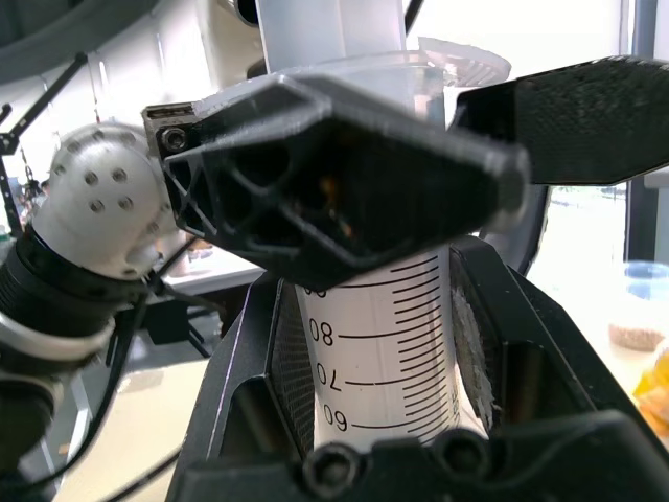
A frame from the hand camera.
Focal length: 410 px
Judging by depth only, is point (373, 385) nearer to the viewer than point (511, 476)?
no
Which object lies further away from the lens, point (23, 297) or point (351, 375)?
point (23, 297)
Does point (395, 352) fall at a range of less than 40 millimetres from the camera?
no
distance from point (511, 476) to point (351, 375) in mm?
37 millimetres
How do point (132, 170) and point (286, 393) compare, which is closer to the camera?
point (286, 393)
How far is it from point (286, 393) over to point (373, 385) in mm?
22 millimetres
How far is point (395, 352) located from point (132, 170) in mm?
129 millimetres
